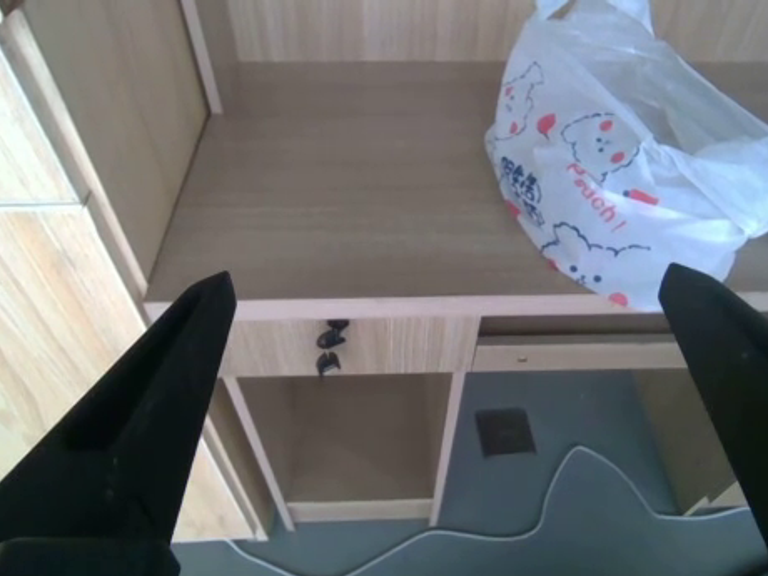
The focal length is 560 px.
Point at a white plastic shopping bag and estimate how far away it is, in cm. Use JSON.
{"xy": [648, 174], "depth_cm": 42.5}
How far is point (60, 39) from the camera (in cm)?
35.9
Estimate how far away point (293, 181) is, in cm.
60.1
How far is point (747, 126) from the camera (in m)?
0.530
